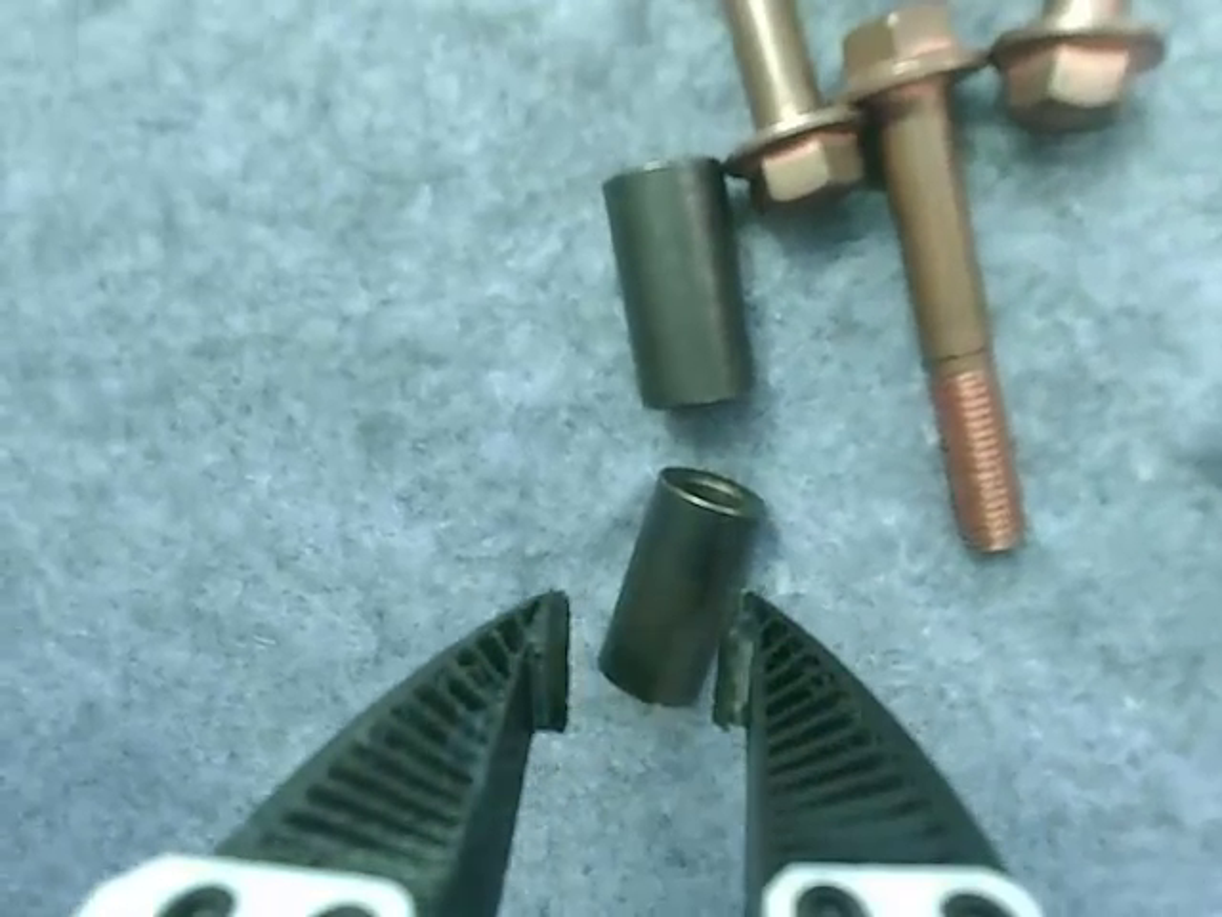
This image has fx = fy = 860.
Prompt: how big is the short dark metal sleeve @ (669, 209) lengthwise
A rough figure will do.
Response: 3 centimetres

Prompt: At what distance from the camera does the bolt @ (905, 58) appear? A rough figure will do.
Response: 11 centimetres

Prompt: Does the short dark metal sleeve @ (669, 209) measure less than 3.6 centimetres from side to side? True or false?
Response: true

